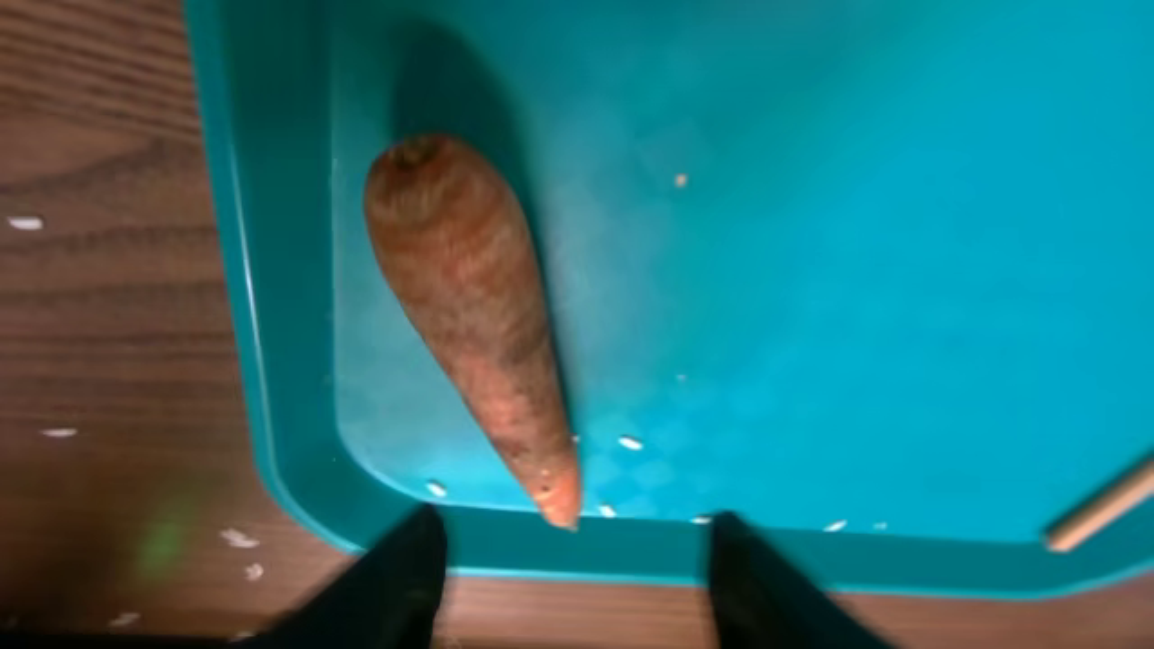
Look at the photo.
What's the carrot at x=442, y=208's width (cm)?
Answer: 2.4 centimeters.
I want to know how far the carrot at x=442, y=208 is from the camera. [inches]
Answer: 3.6 inches.
